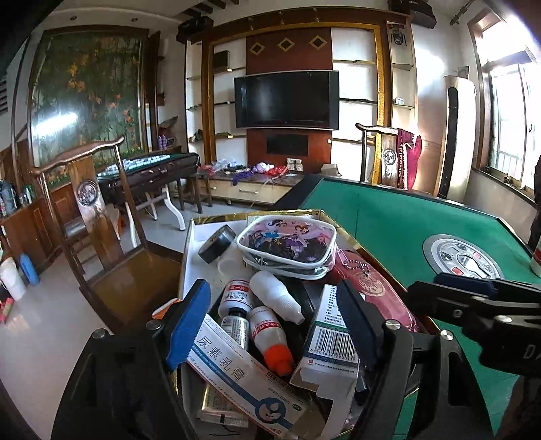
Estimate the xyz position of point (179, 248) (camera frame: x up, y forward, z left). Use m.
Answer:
(-0.162, 1.582, 0.756)

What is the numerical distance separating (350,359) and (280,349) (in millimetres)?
55

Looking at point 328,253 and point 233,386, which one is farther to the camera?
point 328,253

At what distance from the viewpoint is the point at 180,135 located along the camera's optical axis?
2.700m

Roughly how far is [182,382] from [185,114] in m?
3.047

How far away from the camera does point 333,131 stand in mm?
2008

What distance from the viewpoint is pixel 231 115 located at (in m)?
2.345

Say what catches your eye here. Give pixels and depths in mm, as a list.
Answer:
- gold-rimmed tray (190,257): 239 mm
- green-and-white medicine box (333,333): 111 mm
- cartoon zip pouch (287,244): 190 mm
- wooden chair (101,237): 603 mm
- black tape roll (216,244): 243 mm
- long white ointment box (243,369): 111 mm

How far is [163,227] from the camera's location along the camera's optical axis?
1.904 meters

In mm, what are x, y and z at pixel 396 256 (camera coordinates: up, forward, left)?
(-47, 303, -212)

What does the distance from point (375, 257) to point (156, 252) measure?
0.793 meters

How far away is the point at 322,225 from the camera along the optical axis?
20.5cm

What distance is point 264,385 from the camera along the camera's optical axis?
0.105 meters

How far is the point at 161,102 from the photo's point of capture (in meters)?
2.489

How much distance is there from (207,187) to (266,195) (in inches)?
28.03

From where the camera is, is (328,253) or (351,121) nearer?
(328,253)

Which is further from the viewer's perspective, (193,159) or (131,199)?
(193,159)

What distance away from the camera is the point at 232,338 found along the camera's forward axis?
0.457ft
